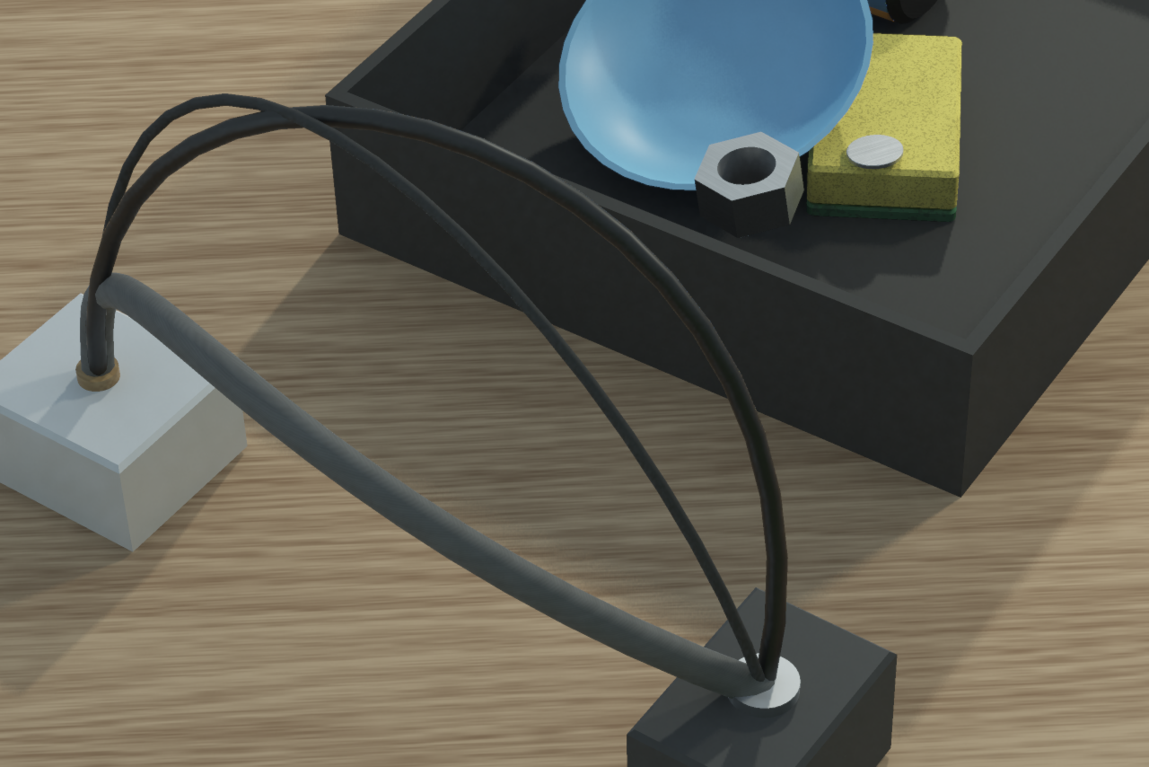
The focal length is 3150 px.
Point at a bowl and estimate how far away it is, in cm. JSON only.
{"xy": [707, 77], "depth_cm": 137.9}
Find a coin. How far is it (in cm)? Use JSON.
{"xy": [874, 152], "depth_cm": 132.6}
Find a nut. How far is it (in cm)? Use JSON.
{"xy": [749, 184], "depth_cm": 128.2}
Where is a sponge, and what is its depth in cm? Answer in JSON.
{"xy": [907, 113], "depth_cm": 135.0}
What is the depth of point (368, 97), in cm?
131.4
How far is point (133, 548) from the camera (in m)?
1.21
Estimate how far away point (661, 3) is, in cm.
139.7
